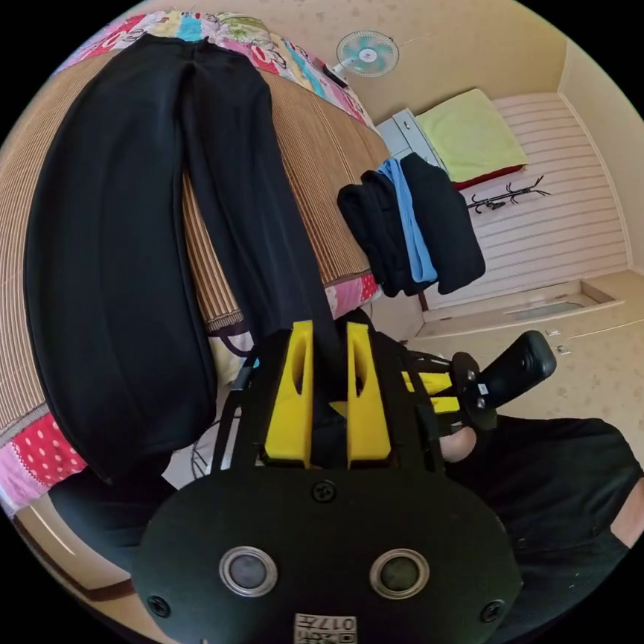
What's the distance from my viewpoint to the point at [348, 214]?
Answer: Approximately 0.497 meters
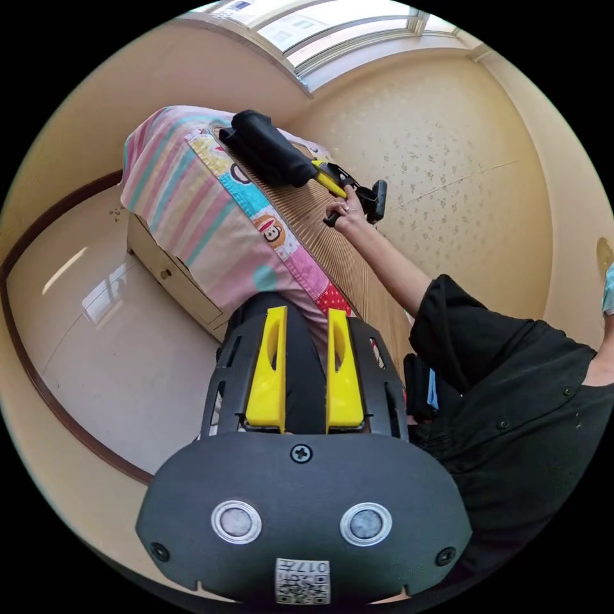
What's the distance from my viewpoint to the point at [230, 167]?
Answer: Approximately 0.270 meters
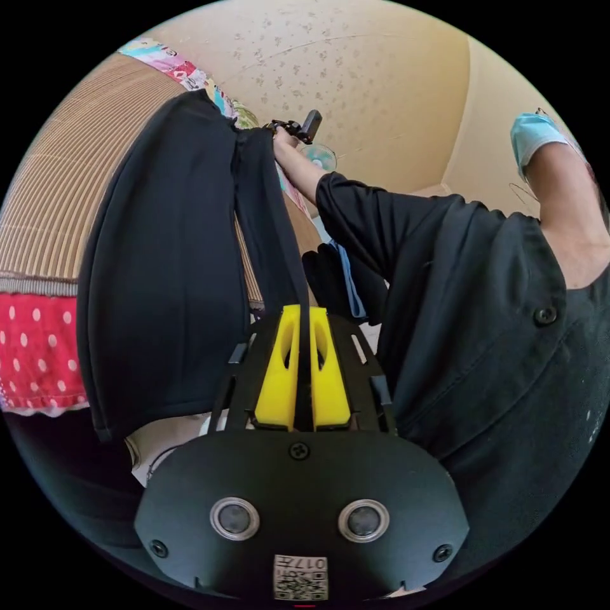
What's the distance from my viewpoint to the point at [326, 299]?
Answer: Approximately 0.676 meters
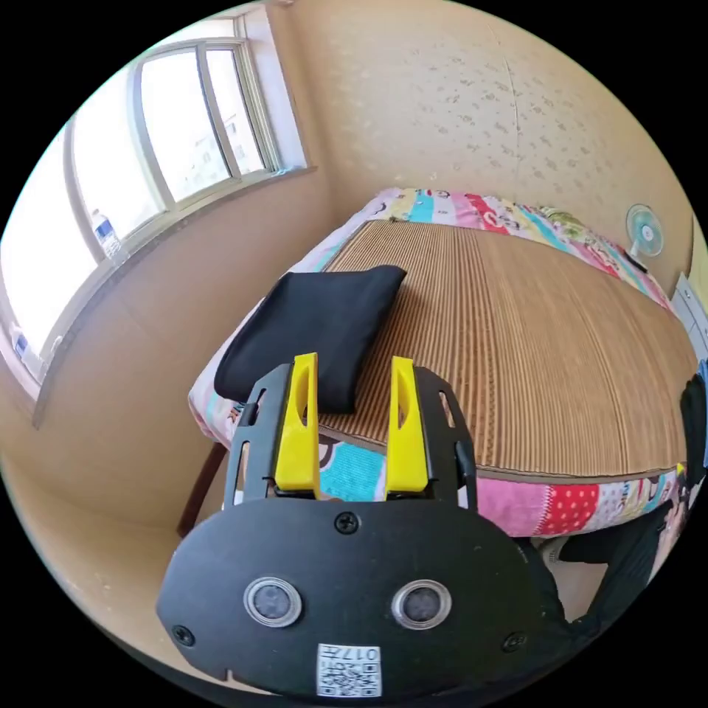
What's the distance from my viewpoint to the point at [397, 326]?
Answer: Approximately 0.410 meters
